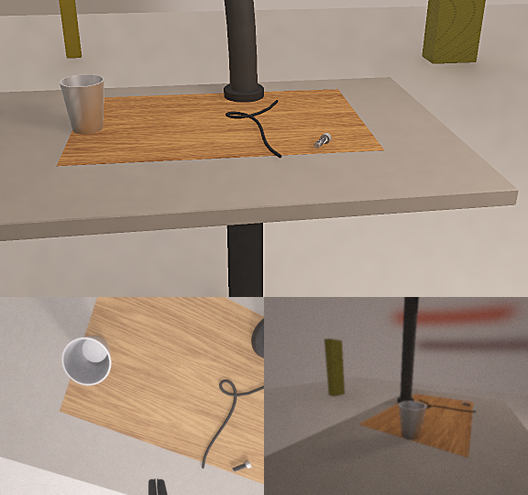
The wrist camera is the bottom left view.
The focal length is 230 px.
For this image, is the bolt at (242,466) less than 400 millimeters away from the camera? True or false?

false

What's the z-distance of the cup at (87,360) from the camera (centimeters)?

47.0 centimeters

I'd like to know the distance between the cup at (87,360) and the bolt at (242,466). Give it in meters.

0.451 meters

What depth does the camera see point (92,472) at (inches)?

23.5 inches

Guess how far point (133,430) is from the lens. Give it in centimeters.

54.6 centimeters

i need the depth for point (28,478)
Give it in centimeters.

143.3 centimeters

